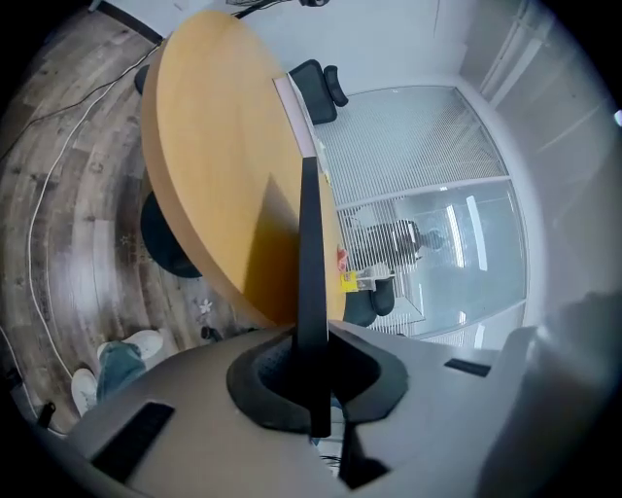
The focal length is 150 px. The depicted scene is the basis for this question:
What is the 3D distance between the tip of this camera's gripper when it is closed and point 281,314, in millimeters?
38

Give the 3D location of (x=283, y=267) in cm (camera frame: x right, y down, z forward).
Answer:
(-2.9, 2.0, 14.5)

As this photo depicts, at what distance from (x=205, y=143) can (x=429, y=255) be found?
1.208m

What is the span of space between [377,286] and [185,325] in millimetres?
1069

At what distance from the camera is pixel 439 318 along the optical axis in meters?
0.831

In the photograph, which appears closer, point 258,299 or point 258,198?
point 258,299

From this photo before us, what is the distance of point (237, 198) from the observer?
0.100 metres

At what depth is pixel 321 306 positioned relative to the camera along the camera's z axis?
0.086 metres

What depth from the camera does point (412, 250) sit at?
2.975 ft

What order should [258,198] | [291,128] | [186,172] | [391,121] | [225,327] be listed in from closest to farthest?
[186,172], [258,198], [291,128], [225,327], [391,121]

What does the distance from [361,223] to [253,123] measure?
969 mm

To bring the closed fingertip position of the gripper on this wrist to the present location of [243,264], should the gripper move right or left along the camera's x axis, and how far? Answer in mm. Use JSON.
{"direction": "left", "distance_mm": 55}

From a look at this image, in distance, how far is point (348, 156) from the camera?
1.004m

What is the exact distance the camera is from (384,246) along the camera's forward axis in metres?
0.963

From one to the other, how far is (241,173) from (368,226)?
1002mm

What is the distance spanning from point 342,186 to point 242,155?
3.365ft

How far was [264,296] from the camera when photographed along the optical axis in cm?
10.9

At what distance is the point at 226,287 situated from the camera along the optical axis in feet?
0.284

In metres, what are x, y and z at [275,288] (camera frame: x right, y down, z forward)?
(-0.032, 0.035, 0.125)

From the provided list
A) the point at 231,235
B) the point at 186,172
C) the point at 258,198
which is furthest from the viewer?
the point at 258,198

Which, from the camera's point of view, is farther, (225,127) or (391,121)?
(391,121)

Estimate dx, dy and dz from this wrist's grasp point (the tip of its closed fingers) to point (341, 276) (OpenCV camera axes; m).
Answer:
(0.106, 0.056, 0.438)

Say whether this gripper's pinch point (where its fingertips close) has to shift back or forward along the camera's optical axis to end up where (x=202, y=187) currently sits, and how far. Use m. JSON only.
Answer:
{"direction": "back", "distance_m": 0.038}

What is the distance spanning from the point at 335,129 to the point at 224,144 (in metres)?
1.338

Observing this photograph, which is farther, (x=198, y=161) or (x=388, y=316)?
(x=388, y=316)

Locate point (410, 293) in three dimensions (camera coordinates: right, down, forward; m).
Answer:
(0.706, 0.322, 0.908)

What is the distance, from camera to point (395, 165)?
35.80 inches
